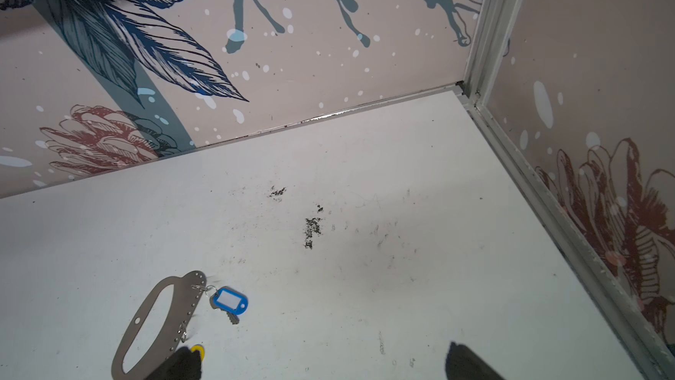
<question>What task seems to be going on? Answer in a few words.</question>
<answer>Possibly picking up keys</answer>
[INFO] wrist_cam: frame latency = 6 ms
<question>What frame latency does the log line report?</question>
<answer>The log line reports a frame latency of 6 ms.</answer>
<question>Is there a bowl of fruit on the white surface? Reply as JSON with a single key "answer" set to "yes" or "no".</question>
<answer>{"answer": "no"}</answer>
<question>L/R offset to the blue key at <230, 301> from the tips? Answer in a sentence.</question>
<answer>The arm's lateral step to align the jaws with the blue key at <230, 301> is 117 millimetres to the left.</answer>
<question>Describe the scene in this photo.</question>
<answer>A scuffed white surface sits in a corner between walls covered in pinkish patterned panels with leaves and flowers. At the lower left are a curved grey-brown piece with a long slot and some small items with blue and yellow parts. Two dark gripper tips show at the bottom edge.</answer>
<question>Would the gripper still be short of the blue key at <230, 301> after advancing 100 millimetres in the direction it points? Write 1 for yes and 0 for no.</question>
<answer>1</answer>
